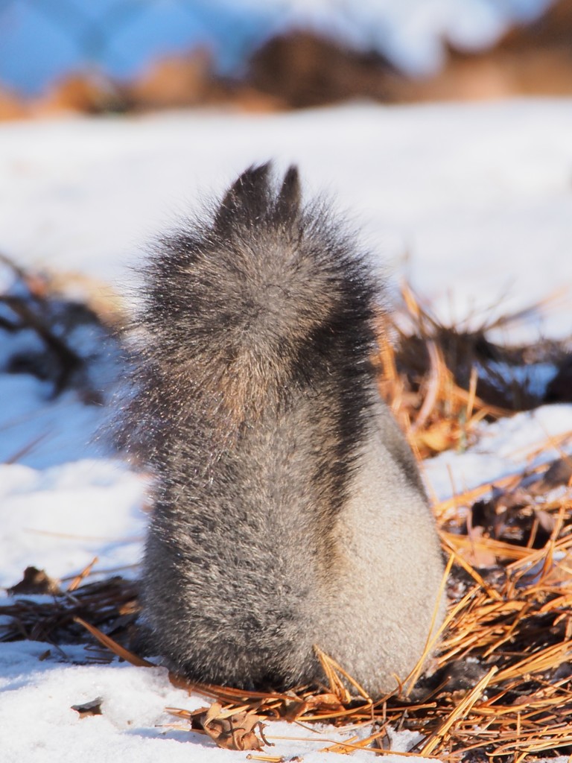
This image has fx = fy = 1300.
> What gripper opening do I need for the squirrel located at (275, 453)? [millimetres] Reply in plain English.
That'd be about 90 mm.
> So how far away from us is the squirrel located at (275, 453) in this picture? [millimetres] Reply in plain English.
About 456 mm from the camera.
